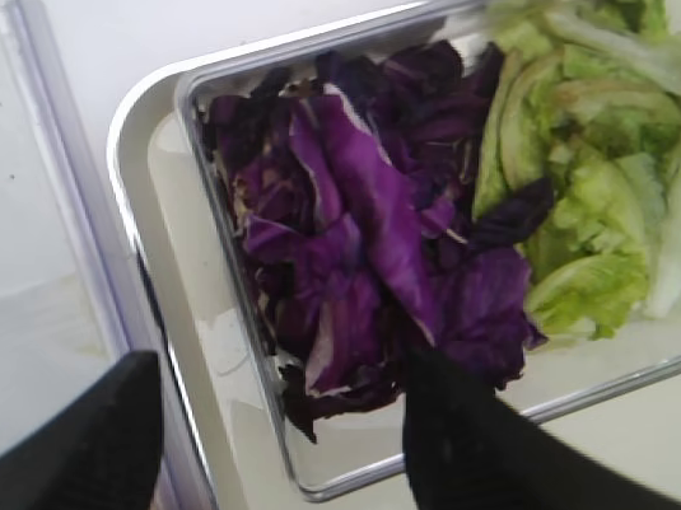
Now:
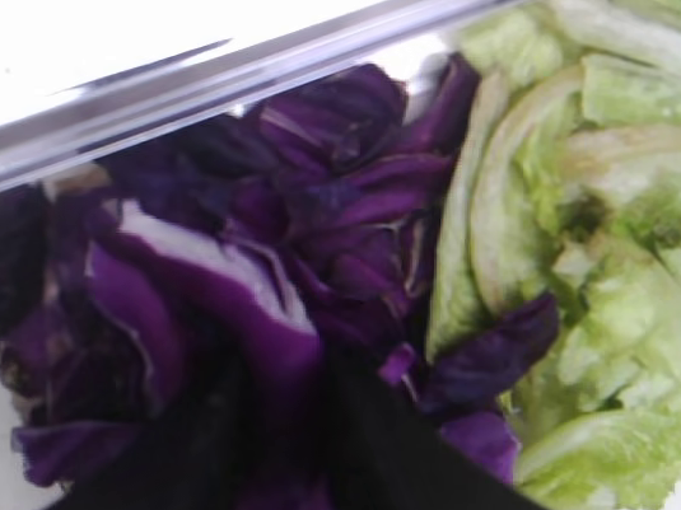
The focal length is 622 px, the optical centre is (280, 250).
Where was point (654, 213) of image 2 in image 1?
[608, 133]
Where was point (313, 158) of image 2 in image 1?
[411, 88]
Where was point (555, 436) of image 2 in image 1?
[553, 275]
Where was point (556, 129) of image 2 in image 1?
[549, 82]
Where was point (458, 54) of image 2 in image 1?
[493, 42]
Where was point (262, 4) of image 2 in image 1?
[383, 13]
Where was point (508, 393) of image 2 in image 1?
[522, 245]
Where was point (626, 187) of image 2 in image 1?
[590, 110]
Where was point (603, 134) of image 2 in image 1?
[575, 81]
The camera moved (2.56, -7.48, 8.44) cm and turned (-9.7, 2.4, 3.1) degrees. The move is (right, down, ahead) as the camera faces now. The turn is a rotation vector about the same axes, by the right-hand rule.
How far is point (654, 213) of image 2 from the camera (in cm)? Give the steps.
Same point in image 1: (608, 133)
Lens distortion: small
Without the rotation = (608, 133) rotated by (9.7, -2.4, -3.1) degrees = (581, 5)
Parallax in y = 5 - 213 = -208 px
Pixels from centre = 5 - 250 = -245 px
Depth = (focal length * move down - pixels from centre * move ahead) / parallax = (622 * (-7.48) - (-245) * 8.44) / (-208) = (-4652.56 - (-2067.8)) / (-208) = -2584.76 / (-208) = 12.4 cm
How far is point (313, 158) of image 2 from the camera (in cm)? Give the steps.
Same point in image 1: (411, 88)
Lens distortion: small
Without the rotation = (411, 88) rotated by (9.7, -2.4, -3.1) degrees = (379, -36)
Parallax in y = -36 - 158 = -194 px
Pixels from centre = -36 - 250 = -286 px
Depth = (focal length * move down - pixels from centre * move ahead) / parallax = (622 * (-7.48) - (-286) * 8.44) / (-194) = (-4652.56 - (-2413.84)) / (-194) = -2238.72 / (-194) = 11.5 cm
